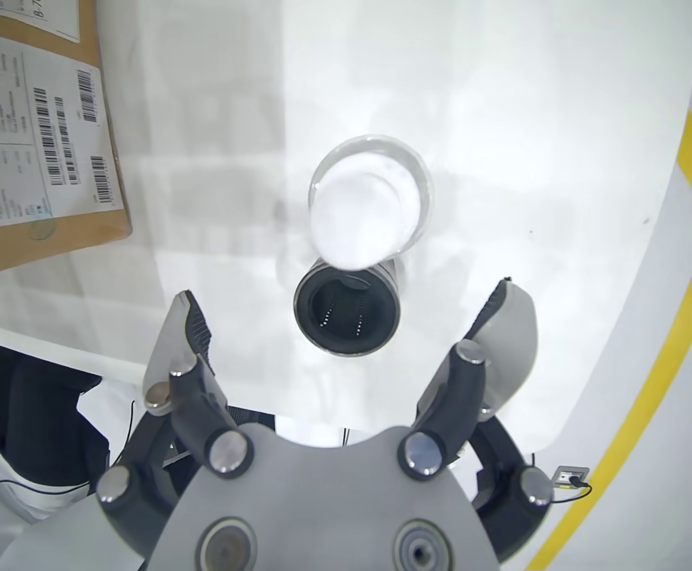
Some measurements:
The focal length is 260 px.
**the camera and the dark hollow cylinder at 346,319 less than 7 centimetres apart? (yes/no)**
No

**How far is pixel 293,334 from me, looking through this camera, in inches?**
8.5

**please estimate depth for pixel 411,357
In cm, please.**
20.3

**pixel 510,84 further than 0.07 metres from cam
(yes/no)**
Yes

